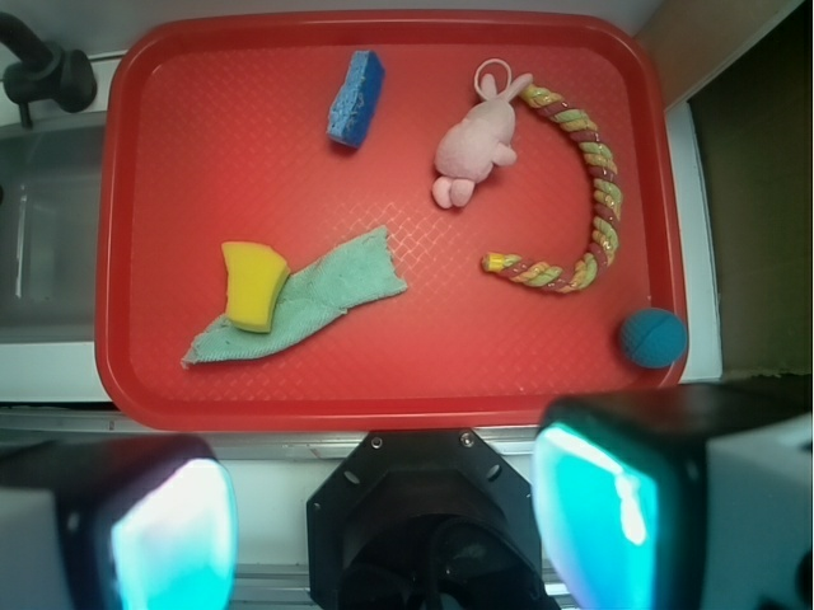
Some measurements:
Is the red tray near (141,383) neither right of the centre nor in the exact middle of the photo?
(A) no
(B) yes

B

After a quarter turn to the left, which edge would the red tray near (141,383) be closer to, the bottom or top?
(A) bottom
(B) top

A

